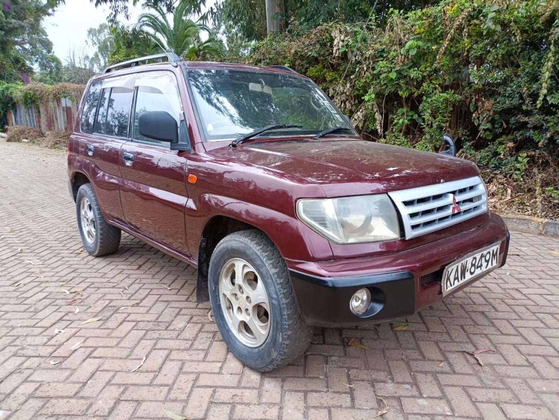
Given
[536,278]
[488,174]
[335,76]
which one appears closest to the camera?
[536,278]

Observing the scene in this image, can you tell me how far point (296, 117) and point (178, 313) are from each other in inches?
74.0

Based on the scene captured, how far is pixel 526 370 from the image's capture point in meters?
2.39

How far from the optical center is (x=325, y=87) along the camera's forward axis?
7.72m

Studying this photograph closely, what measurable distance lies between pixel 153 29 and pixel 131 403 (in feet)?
55.2

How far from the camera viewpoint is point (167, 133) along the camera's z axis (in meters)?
2.59

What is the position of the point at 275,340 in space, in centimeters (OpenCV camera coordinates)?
(-2, 73, 214)

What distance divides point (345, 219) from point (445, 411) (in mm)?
1181

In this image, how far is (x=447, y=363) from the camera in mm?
2479

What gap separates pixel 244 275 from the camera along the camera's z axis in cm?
236

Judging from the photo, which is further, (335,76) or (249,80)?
(335,76)

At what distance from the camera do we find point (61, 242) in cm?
507

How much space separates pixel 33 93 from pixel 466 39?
21425 millimetres

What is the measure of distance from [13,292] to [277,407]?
2.91m

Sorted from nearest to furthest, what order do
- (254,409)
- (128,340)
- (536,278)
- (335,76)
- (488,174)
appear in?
1. (254,409)
2. (128,340)
3. (536,278)
4. (488,174)
5. (335,76)

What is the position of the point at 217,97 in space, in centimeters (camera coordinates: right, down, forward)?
(-47, -85, 289)

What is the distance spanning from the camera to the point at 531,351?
259 cm

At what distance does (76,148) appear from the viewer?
4.29m

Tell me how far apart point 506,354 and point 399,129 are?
203 inches

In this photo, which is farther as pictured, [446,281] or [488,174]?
[488,174]

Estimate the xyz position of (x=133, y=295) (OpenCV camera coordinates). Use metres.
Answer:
(-1.32, 0.78, 3.50)

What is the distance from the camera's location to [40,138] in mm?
19703

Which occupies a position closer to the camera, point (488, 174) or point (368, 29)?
point (488, 174)
